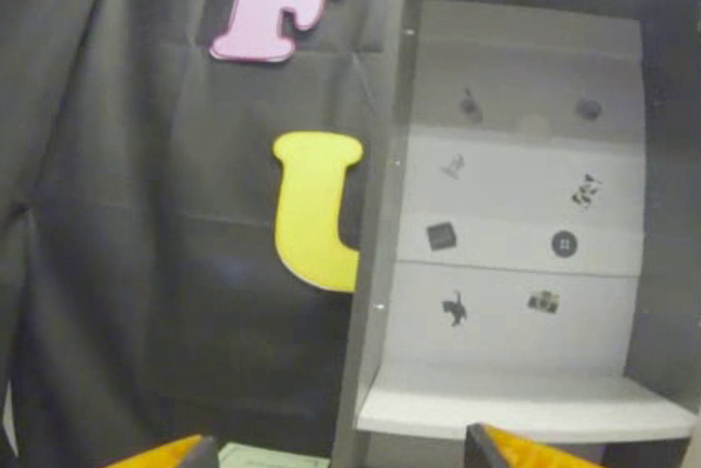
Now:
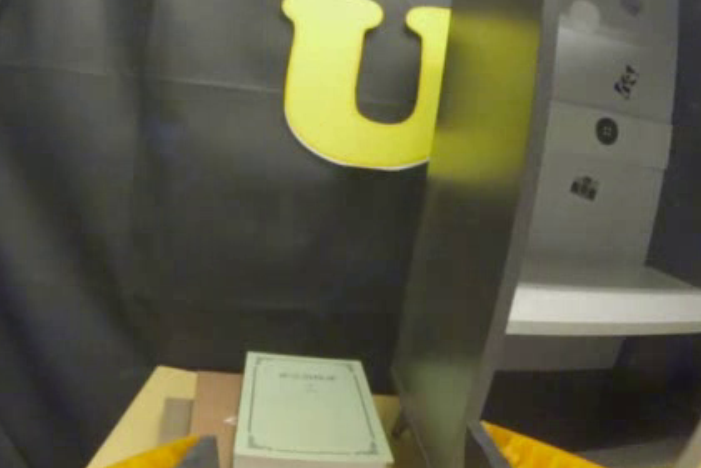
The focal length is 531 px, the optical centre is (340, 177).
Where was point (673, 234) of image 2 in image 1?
[645, 342]
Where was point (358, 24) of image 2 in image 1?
[340, 161]
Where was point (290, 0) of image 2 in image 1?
[281, 143]
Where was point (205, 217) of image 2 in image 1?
[209, 331]
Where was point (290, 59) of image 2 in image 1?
[280, 195]
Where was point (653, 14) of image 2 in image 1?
[614, 117]
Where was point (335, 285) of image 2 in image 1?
[324, 397]
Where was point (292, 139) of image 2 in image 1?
[282, 266]
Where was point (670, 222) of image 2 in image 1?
[642, 331]
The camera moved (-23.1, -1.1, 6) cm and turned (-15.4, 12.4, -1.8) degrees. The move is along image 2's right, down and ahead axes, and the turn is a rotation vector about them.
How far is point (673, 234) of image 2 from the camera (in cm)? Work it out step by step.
Match in image 1: (645, 342)
Lens distortion: too large to triangulate
Depth by eye ≈ 68.2 cm
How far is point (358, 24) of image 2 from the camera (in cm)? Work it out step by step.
Match in image 1: (340, 161)
Lens distortion: too large to triangulate
Depth by eye ≈ 85.6 cm
